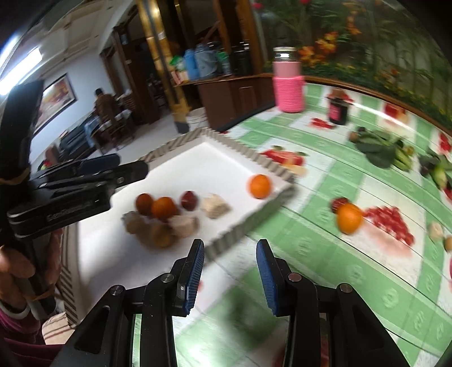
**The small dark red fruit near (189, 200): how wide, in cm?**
2.3

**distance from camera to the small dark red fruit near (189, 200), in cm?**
22.1

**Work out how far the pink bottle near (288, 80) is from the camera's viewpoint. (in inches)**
13.4

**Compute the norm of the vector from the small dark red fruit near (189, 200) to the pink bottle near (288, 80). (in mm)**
378

